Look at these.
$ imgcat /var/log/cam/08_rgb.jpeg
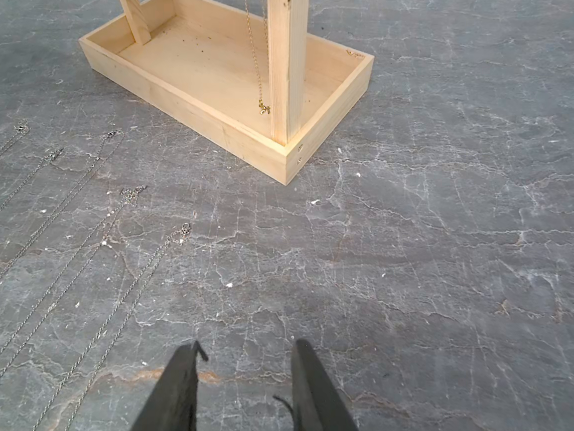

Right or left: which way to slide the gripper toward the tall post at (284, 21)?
right
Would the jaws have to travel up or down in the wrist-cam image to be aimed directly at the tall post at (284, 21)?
up
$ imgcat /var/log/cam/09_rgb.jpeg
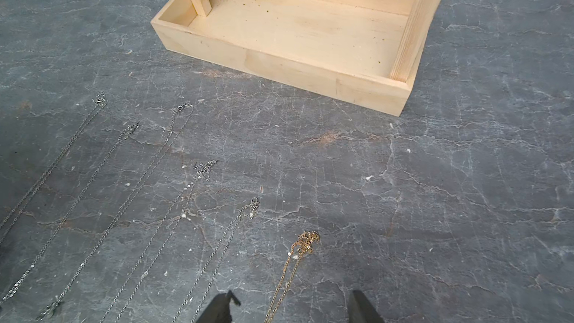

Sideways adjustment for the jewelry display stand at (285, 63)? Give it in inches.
left by 0.2
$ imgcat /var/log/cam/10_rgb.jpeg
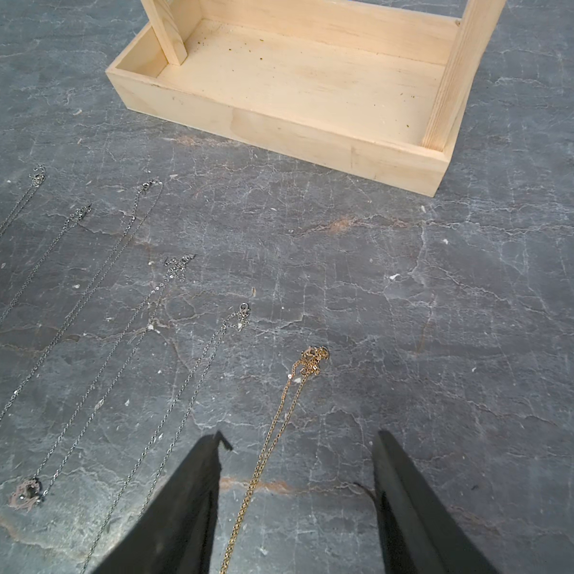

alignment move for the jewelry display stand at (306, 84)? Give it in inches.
right by 0.3, then up by 4.2
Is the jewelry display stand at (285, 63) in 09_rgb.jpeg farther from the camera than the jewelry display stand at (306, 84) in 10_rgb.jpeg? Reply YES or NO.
NO
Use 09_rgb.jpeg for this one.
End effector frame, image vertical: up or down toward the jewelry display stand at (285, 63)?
up
